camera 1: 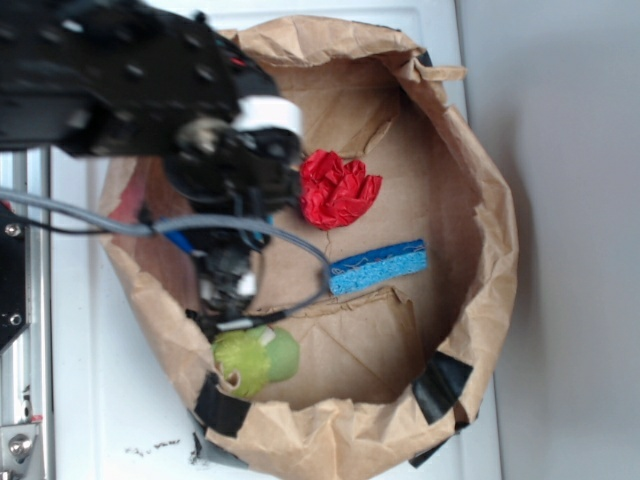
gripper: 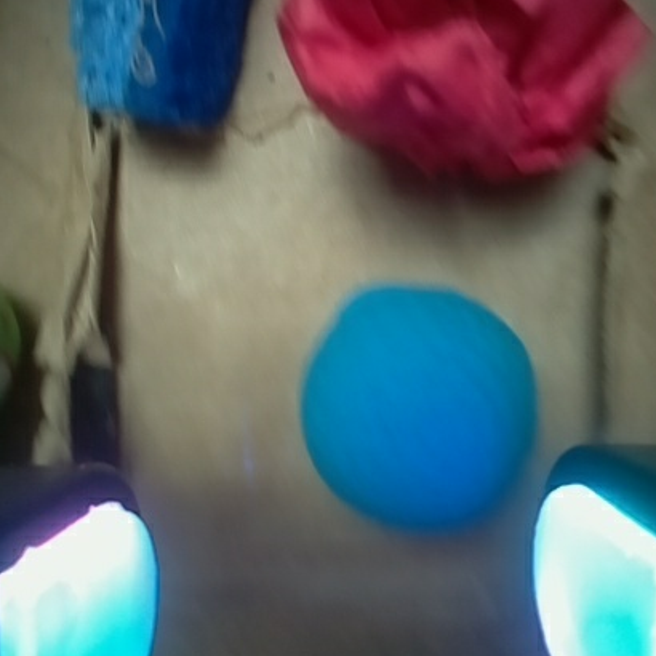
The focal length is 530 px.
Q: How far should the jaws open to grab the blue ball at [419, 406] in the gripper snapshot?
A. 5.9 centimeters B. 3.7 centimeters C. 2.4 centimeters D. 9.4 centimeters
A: B.
